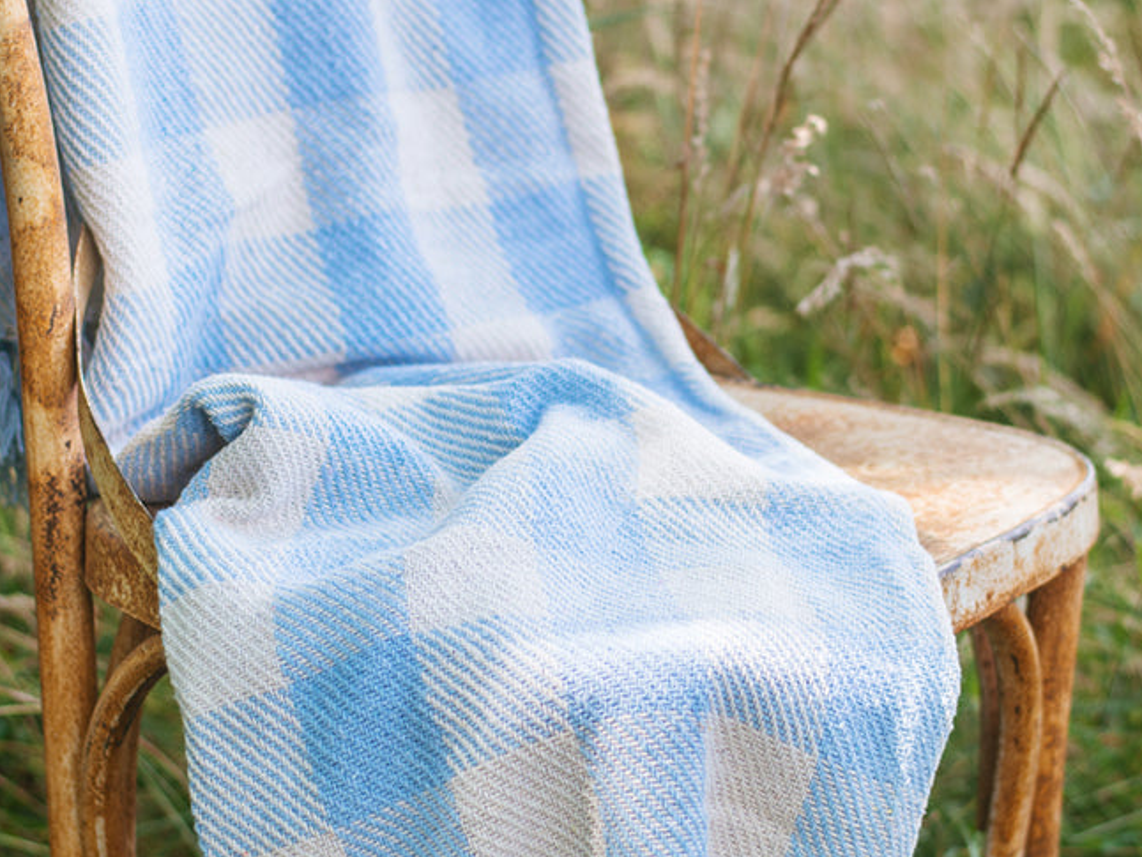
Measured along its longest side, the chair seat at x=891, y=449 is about 46 cm.
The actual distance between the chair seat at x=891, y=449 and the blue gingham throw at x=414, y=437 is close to 25 cm.
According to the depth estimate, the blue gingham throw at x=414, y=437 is 118 cm from the camera.
